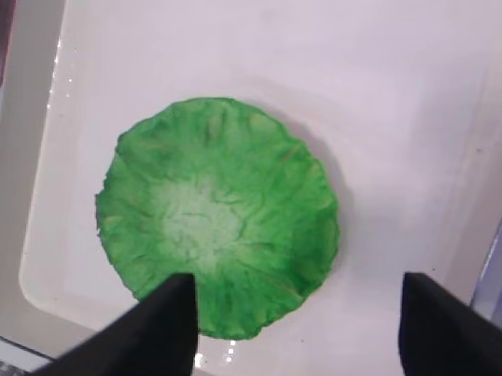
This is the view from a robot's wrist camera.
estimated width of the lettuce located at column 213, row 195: 5 inches
